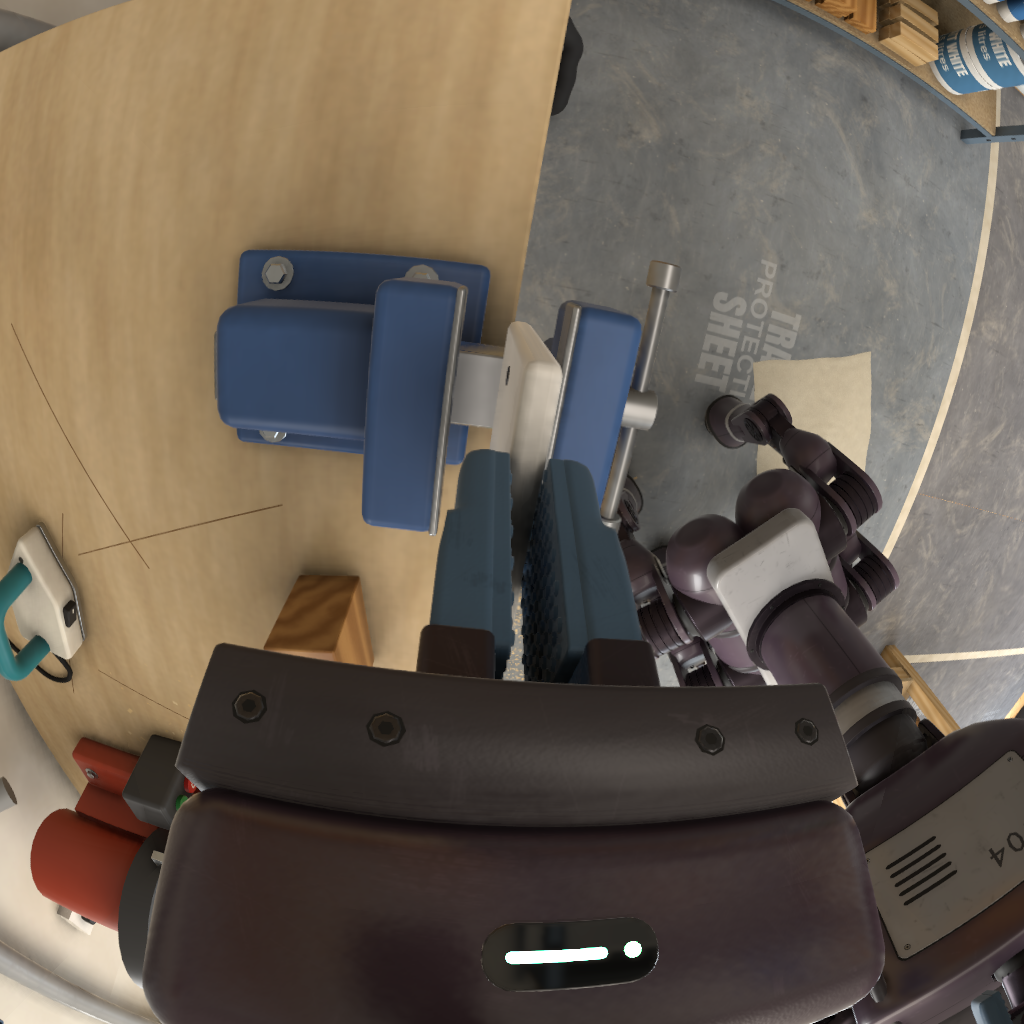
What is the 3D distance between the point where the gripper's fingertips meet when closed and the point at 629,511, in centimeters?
88.9

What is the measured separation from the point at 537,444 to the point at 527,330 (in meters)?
0.06

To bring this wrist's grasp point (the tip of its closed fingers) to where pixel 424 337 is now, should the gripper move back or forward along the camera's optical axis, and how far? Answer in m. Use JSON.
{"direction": "forward", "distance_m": 0.061}

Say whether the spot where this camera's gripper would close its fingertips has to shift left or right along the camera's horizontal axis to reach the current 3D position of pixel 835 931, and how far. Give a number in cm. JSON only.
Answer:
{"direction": "right", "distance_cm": 4.0}

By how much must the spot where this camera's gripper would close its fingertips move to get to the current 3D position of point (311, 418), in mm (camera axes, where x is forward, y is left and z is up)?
(123, 106, 49)

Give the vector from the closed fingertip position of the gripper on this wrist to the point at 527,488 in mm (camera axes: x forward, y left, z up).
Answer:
(-9, -3, 6)

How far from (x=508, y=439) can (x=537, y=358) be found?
0.02 meters

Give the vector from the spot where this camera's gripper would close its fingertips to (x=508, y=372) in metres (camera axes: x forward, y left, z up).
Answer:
(0.018, 0.002, 0.042)

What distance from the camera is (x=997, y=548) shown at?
4.985 feet

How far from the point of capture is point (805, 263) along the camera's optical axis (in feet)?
3.45

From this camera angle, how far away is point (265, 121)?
0.24 m

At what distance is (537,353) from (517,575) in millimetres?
56

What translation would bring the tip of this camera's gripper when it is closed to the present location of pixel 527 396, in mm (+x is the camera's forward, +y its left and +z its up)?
(-19, -2, 26)

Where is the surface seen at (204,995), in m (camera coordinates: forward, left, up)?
(0.029, 0.031, -0.048)

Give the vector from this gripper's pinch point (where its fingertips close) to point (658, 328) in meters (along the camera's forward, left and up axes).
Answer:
(0.133, -0.079, 0.101)

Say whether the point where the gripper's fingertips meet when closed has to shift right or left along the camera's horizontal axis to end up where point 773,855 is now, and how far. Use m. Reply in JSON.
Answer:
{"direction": "right", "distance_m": 0.032}

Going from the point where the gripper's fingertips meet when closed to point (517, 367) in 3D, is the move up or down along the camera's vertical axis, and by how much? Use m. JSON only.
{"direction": "up", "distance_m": 0.036}

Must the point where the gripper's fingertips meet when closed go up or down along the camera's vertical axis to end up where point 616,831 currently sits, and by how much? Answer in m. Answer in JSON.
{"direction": "down", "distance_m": 0.038}

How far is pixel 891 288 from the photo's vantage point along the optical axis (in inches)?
42.20

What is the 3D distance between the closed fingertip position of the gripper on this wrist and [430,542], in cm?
26.0
